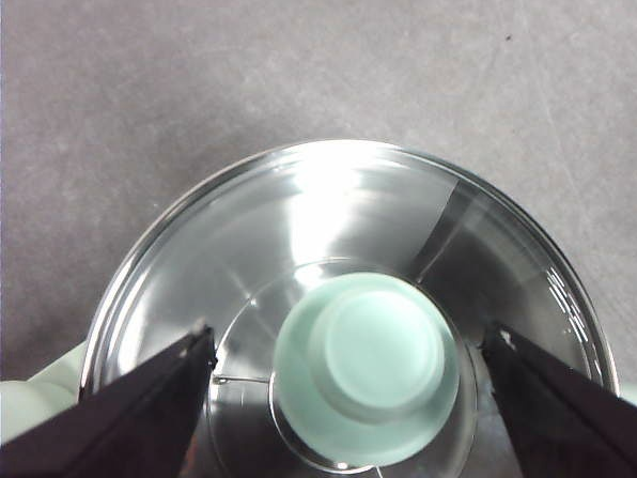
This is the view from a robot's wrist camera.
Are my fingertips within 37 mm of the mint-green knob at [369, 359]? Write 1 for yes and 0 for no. 1
